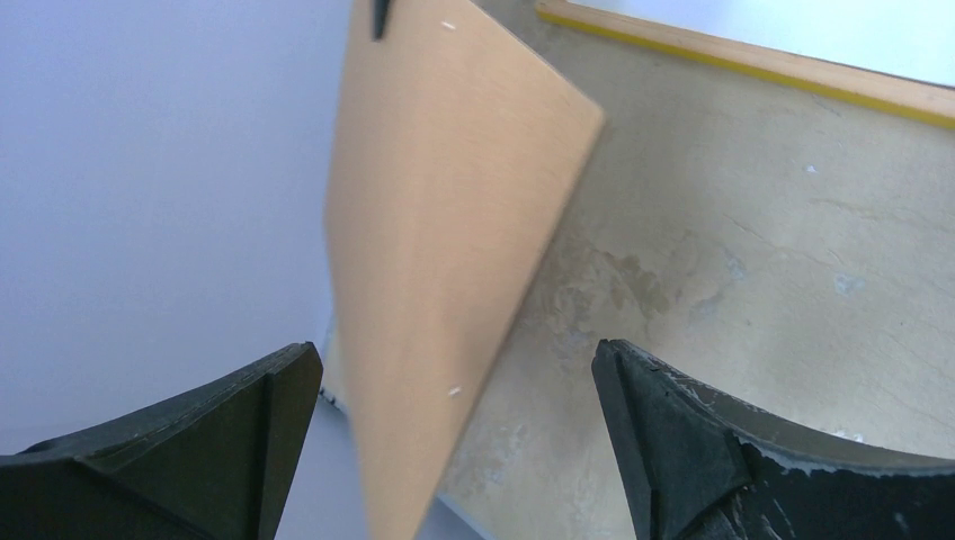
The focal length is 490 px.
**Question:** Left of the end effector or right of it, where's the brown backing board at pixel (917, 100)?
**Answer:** Confirmed: right.

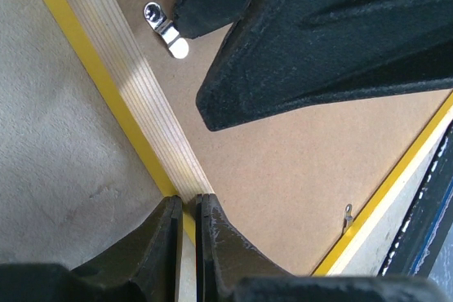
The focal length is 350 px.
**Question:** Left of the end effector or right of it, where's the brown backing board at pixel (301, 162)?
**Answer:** Confirmed: right.

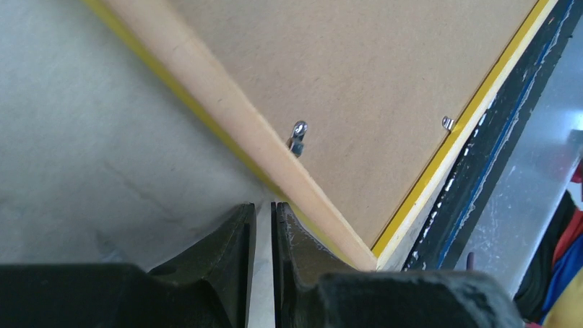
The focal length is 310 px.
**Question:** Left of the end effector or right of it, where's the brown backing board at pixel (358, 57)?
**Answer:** Confirmed: right.

